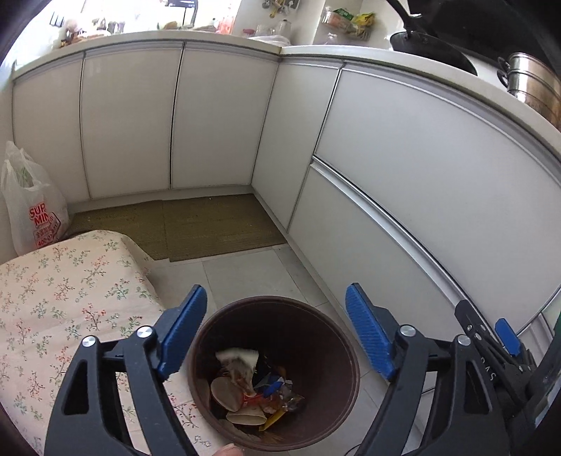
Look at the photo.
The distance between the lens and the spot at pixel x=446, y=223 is 319 millimeters.
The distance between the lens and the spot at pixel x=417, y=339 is 62 millimeters.
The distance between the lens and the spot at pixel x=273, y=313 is 367 millimeters.
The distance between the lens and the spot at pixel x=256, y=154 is 977 millimeters.
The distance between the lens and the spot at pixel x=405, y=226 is 403 millimeters.
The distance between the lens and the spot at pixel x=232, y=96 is 739 millimeters.
